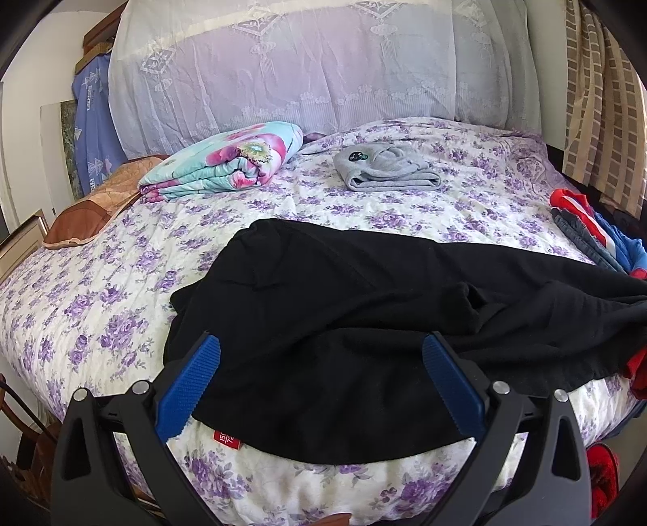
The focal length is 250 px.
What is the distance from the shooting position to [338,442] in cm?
13.4

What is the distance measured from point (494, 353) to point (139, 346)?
0.32 meters

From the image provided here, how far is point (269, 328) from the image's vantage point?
201mm

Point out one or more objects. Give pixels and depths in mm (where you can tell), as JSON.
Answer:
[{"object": "small red label", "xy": [227, 439], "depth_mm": 143}, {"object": "folded floral quilt", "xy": [227, 164], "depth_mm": 546}, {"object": "folded grey garment", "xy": [384, 168], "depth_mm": 534}, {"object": "brown cushion", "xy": [93, 202]}, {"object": "purple-flowered bedspread", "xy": [101, 291]}, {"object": "white lace cover", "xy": [303, 61]}]

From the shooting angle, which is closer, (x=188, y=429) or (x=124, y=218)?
(x=188, y=429)

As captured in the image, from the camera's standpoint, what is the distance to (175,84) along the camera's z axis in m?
0.68

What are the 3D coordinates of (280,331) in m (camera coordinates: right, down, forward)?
(-0.033, 0.054, 0.198)

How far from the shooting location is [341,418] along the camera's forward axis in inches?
5.71

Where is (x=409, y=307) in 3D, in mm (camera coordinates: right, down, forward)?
(71, 33, 191)

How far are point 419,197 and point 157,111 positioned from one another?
3.562 feet

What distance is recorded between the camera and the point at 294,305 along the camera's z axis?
0.21 meters

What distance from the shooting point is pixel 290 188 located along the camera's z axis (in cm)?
55.6

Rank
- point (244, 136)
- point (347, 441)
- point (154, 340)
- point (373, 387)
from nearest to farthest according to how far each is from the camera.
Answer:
point (347, 441)
point (373, 387)
point (154, 340)
point (244, 136)

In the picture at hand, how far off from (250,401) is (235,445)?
3.9 cm

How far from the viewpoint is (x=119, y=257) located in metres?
0.35

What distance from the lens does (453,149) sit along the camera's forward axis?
65.3 centimetres

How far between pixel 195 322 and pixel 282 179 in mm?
503

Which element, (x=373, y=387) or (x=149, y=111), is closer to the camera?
(x=373, y=387)
